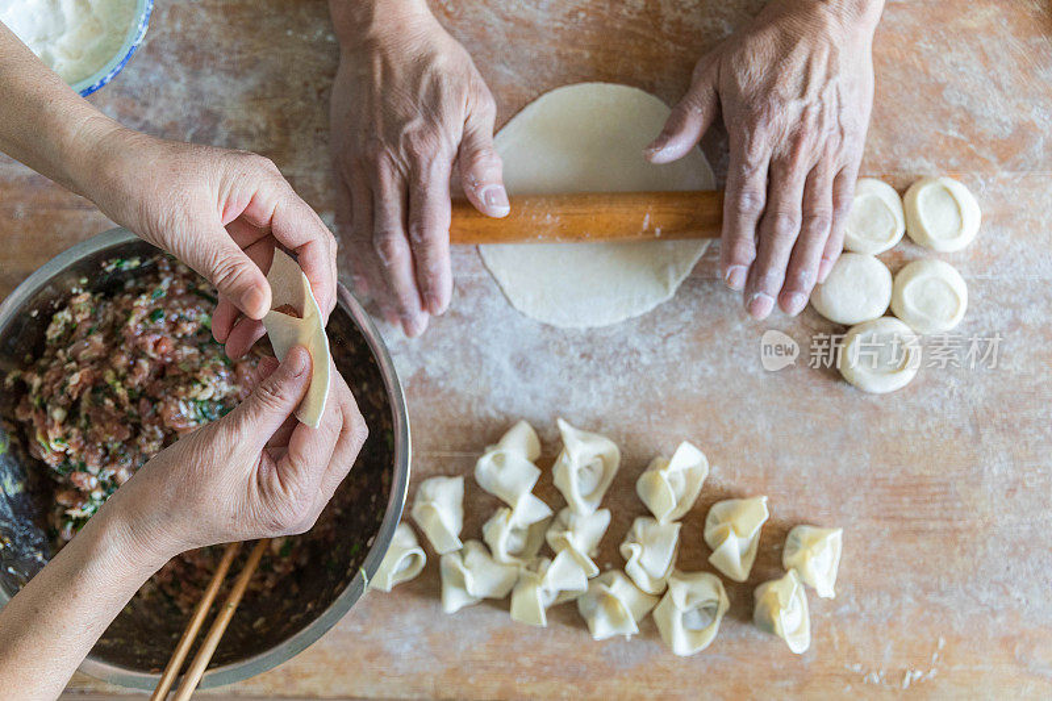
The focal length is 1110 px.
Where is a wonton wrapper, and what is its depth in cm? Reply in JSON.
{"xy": [299, 332], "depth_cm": 52.2}
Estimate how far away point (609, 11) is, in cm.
70.2
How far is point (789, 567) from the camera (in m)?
0.676
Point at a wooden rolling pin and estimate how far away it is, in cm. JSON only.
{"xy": [592, 217], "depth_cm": 66.1}
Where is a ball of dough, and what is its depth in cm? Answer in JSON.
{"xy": [942, 215], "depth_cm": 67.9}
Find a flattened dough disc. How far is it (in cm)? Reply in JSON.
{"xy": [592, 165], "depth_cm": 69.5}
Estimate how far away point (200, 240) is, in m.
0.522
